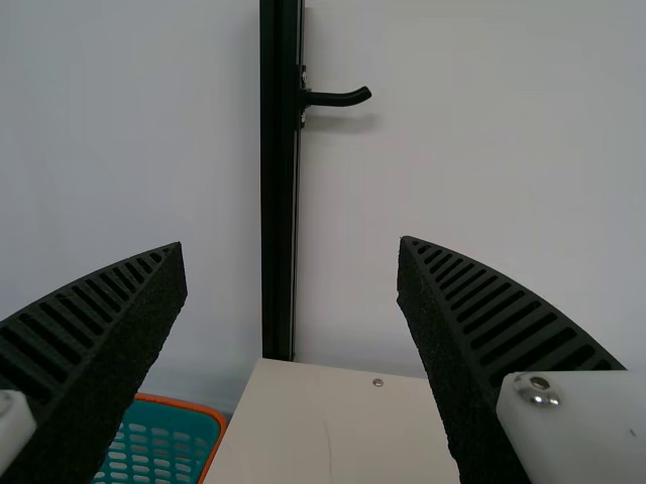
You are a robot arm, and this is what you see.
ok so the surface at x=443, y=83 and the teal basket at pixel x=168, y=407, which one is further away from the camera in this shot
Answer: The teal basket at pixel x=168, y=407
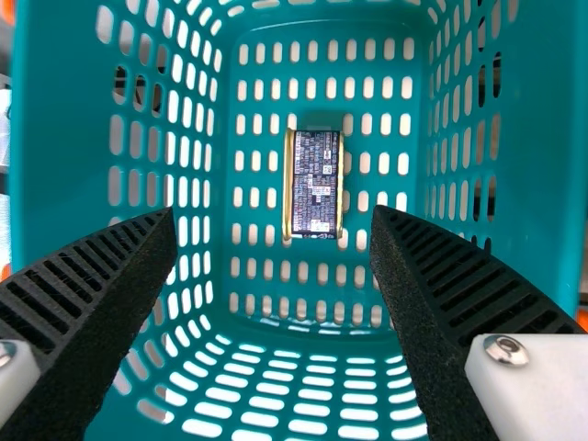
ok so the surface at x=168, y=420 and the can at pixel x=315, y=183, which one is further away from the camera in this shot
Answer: The can at pixel x=315, y=183
